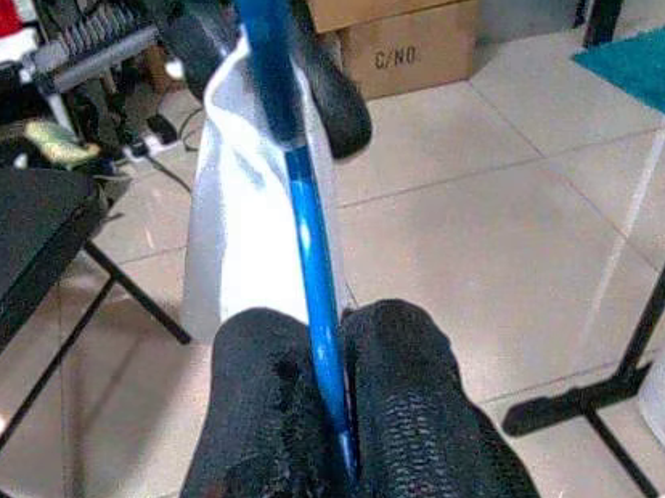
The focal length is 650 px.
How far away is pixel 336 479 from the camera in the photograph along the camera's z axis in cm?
6.8

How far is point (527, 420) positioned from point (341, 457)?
998 mm

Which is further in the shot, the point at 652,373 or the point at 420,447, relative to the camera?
the point at 652,373

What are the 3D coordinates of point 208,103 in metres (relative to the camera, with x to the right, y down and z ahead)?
(-0.028, -0.032, 0.144)

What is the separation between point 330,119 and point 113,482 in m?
1.000

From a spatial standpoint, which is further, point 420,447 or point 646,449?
point 646,449

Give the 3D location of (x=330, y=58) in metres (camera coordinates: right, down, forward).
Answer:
(-0.001, -0.049, 0.169)

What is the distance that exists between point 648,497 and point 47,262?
899mm

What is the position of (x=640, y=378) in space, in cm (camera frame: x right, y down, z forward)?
(47.2, 20.0, 101.5)

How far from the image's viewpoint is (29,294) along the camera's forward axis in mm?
808

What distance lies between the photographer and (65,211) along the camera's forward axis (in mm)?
879

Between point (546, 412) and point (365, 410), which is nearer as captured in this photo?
point (365, 410)

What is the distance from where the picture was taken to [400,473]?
0.061 metres

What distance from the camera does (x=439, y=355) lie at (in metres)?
0.080

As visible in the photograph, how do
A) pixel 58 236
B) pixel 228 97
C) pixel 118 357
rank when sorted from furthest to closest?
pixel 118 357 → pixel 58 236 → pixel 228 97

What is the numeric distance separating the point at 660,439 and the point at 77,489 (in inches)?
34.88

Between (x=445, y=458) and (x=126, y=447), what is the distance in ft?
3.604

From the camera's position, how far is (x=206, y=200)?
0.538ft

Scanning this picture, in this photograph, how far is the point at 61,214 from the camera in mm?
874

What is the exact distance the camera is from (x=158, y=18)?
0.172 meters

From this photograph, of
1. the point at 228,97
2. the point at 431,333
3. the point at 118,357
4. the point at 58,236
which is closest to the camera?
the point at 431,333

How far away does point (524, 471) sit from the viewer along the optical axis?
6.6cm

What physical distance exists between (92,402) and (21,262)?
40.2 centimetres
